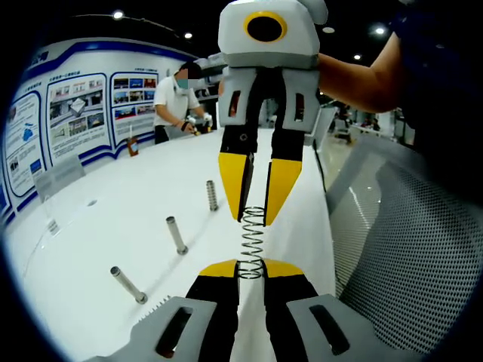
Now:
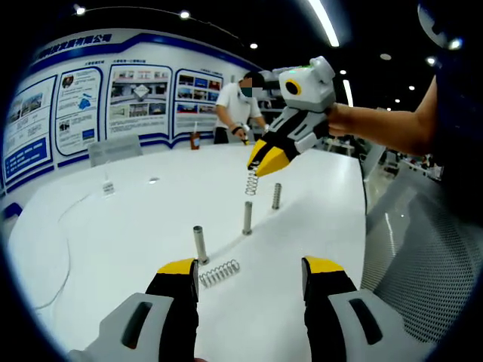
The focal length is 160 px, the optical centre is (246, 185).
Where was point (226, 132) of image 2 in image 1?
[164, 129]
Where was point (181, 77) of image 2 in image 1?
[116, 81]
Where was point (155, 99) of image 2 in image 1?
[92, 110]
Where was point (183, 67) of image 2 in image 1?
[116, 70]
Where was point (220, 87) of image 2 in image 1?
[156, 83]
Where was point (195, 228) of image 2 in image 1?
[113, 270]
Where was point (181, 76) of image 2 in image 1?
[116, 80]
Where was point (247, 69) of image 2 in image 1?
[183, 60]
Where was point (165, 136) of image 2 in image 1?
[108, 148]
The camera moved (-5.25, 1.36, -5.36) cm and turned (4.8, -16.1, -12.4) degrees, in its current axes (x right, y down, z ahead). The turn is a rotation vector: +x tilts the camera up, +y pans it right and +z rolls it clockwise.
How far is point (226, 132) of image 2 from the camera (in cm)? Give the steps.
Same point in image 1: (164, 129)
Lens distortion: too large to triangulate
Depth ≈ 155.7 cm
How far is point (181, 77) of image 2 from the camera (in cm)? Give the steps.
Same point in image 1: (116, 81)
Lens distortion: too large to triangulate
Depth ≈ 185.2 cm
